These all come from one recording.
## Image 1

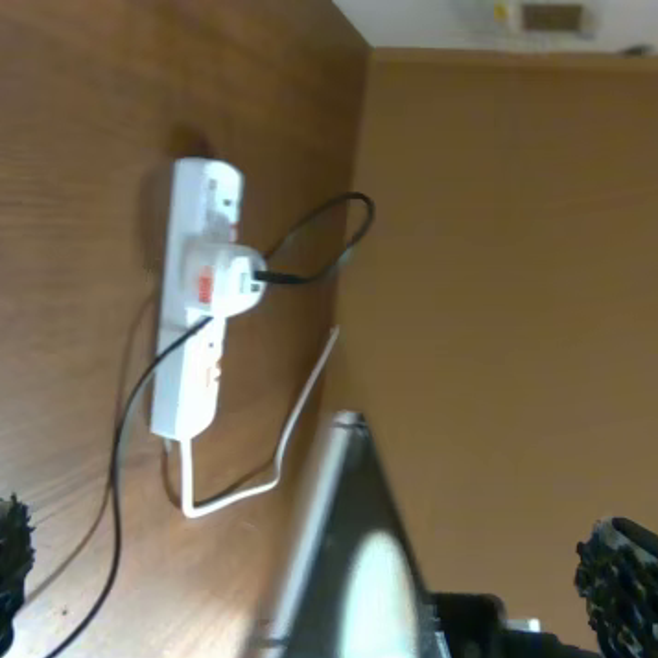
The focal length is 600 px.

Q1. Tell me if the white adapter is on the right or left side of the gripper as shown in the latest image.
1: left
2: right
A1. 1

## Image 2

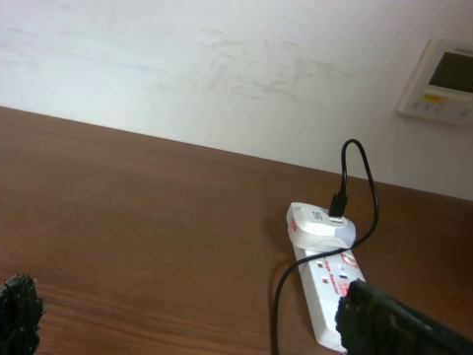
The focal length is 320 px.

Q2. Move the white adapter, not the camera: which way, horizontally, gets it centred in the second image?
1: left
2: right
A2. 1

